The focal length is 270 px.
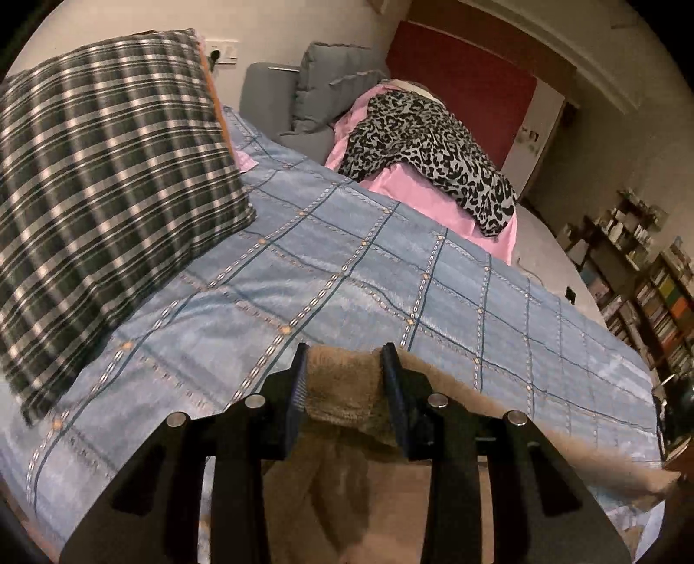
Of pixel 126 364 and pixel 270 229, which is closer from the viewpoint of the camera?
pixel 126 364

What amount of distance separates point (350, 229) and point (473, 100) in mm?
3128

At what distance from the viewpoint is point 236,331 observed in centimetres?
27.5

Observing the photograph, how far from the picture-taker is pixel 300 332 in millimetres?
303

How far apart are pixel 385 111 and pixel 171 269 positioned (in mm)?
1186

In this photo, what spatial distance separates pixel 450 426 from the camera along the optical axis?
0.204 ft

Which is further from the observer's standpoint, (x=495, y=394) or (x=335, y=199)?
(x=335, y=199)

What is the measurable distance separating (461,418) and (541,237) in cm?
226.7

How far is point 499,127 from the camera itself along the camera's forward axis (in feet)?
7.747

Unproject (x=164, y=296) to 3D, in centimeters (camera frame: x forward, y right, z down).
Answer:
(26.4, -21.2, 1.3)

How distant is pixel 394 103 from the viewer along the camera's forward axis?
105.3 centimetres

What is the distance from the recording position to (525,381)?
36.4cm

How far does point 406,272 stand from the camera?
454mm

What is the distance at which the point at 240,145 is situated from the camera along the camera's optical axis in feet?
1.715

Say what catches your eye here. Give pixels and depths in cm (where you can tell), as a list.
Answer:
- brown fleece pants (347,390)
- leopard-print garment (429,143): 83.4 cm
- plaid pillow (99,182)
- blue checked bedspread (368,277): 40.9 cm

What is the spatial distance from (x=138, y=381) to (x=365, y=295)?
1.012 ft

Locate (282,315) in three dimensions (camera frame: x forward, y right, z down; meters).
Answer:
(0.311, -0.073, 0.035)

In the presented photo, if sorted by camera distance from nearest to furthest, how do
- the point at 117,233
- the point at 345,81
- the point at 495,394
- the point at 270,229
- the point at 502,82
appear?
the point at 117,233 → the point at 495,394 → the point at 270,229 → the point at 345,81 → the point at 502,82
